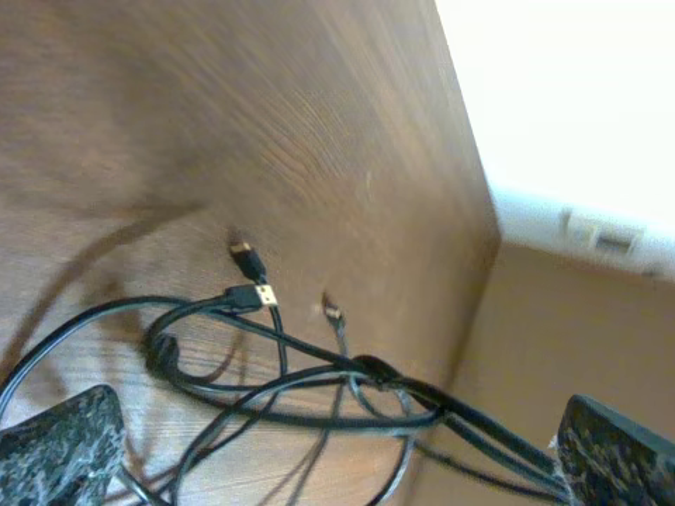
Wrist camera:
**Question:** Tell me which of the spot at pixel 580,104 and the spot at pixel 281,308 is more distant from the lens. Reply in plain English.
**Answer:** Between the spot at pixel 281,308 and the spot at pixel 580,104, the one that lies farther from the camera is the spot at pixel 580,104.

**Question:** I'd like to know the distance between the spot at pixel 281,308 and the spot at pixel 592,130. In cm, please. Reply in plain English.
**Answer:** The distance separating the spot at pixel 281,308 and the spot at pixel 592,130 is roughly 45.6 centimeters.

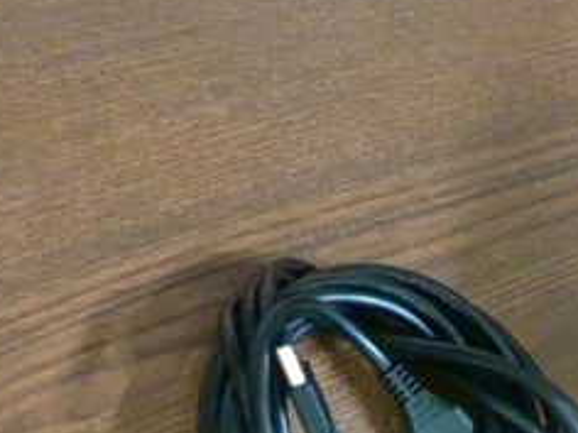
**Question:** Tell me which of the spot at pixel 393,62 and the spot at pixel 547,387 is more distant from the lens. Reply in plain English.
**Answer:** Between the spot at pixel 547,387 and the spot at pixel 393,62, the one that lies farther from the camera is the spot at pixel 393,62.

**Question:** I'd like to know the distance between the spot at pixel 520,94 and the spot at pixel 307,287. In cm, please. Reply in plain English.
**Answer:** The distance separating the spot at pixel 520,94 and the spot at pixel 307,287 is roughly 15.3 centimeters.

